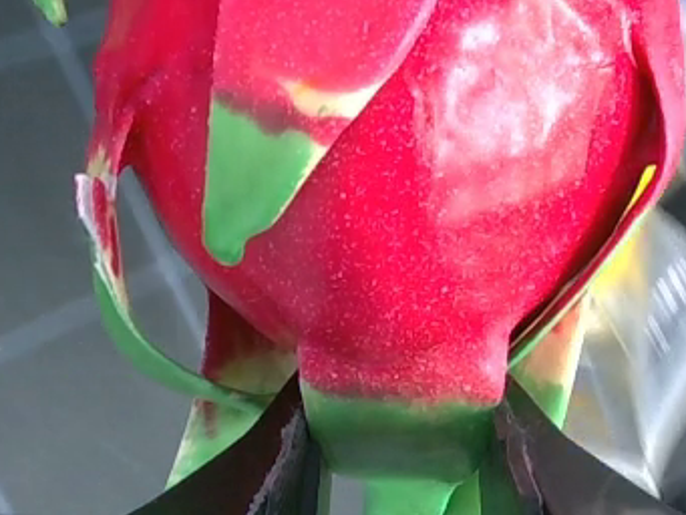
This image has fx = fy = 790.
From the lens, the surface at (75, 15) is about 35 cm away.
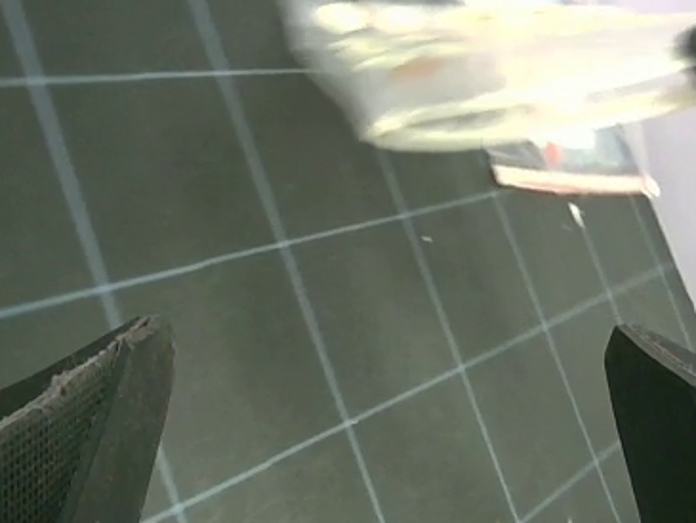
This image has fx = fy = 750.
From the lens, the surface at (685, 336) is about 69 cm away.
